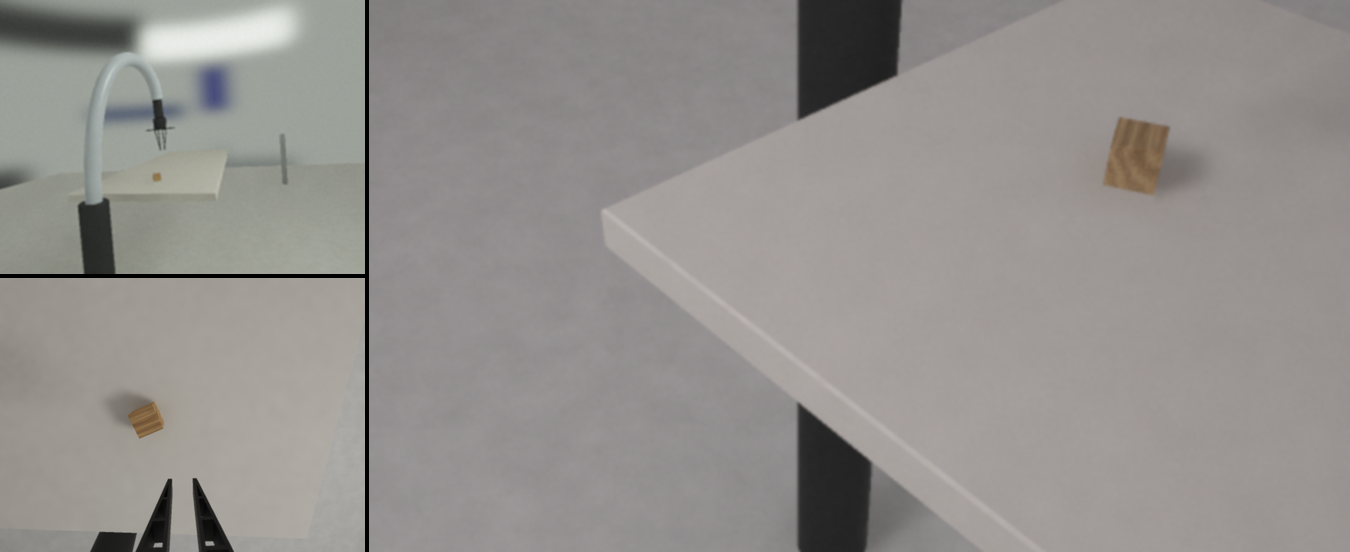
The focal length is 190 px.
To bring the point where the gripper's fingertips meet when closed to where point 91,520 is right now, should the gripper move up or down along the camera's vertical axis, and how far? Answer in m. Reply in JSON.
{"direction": "down", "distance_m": 0.112}

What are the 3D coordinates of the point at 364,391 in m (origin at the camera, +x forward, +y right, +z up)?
(1.067, 1.038, 0.135)

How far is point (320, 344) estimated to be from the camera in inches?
9.66

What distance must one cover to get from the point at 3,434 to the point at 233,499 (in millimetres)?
337

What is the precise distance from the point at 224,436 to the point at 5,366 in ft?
0.972

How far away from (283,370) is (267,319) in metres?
0.068

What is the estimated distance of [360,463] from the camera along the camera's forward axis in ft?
3.820

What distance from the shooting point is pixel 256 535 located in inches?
12.00

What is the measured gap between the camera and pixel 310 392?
25.9cm

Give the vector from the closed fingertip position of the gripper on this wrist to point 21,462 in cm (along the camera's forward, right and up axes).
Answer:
(13.1, -22.4, -1.6)

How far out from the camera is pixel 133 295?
223mm

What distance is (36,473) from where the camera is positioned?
26.5 centimetres

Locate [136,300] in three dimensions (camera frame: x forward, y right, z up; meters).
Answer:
(0.225, -0.055, 0.137)

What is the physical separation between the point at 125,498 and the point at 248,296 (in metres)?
0.320

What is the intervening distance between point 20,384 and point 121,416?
0.131 metres

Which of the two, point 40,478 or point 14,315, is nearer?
point 14,315

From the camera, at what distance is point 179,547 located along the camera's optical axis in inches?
48.59

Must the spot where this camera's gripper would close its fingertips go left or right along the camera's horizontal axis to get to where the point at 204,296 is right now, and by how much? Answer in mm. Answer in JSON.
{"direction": "right", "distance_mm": 26}

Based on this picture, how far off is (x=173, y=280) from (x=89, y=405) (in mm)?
187

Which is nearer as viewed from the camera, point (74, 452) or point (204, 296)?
point (204, 296)

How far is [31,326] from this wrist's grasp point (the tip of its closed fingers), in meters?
0.257

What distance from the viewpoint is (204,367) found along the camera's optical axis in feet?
0.803

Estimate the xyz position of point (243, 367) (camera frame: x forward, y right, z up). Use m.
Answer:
(0.247, 0.080, 0.062)

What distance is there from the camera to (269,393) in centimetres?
25.6

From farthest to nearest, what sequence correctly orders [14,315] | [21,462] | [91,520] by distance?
[91,520], [21,462], [14,315]

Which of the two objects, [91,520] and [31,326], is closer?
[31,326]

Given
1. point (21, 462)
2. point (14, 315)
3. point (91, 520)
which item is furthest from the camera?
point (91, 520)
